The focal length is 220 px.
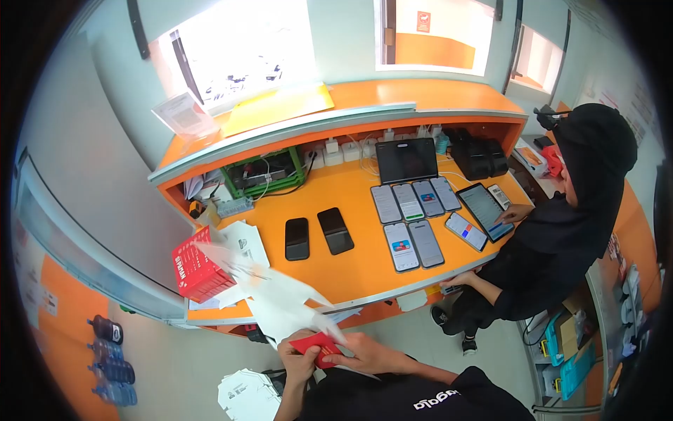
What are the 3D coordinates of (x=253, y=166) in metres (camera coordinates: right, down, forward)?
(-0.324, -0.170, 0.784)

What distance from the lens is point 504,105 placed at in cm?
81.0

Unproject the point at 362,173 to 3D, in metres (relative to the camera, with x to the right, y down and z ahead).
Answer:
(0.104, -0.149, 0.847)

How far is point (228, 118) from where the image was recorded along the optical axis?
25.08 inches

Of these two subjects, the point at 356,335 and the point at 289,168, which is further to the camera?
the point at 289,168

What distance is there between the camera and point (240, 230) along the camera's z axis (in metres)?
0.711

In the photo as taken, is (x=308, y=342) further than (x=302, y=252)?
No

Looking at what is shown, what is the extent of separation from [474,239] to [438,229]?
5.57 inches

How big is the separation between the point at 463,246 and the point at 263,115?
0.780 m

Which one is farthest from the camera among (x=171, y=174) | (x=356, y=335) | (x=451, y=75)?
(x=451, y=75)

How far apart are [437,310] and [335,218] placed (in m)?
1.053

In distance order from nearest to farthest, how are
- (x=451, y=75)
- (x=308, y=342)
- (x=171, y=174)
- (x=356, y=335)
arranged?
(x=308, y=342) → (x=356, y=335) → (x=171, y=174) → (x=451, y=75)

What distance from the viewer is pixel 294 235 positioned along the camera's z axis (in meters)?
0.704

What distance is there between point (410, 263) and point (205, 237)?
63.3cm

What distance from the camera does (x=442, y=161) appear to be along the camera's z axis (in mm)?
854

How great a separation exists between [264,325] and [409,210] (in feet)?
1.887

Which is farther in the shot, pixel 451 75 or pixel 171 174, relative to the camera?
pixel 451 75

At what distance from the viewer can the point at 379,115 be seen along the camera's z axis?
55.8cm

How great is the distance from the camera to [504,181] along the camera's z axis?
76.5 cm

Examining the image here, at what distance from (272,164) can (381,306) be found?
93.5cm

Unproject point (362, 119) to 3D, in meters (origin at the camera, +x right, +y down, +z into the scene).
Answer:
(0.071, -0.254, 0.562)

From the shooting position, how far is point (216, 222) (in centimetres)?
74.6

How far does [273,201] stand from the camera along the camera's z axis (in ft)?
2.607
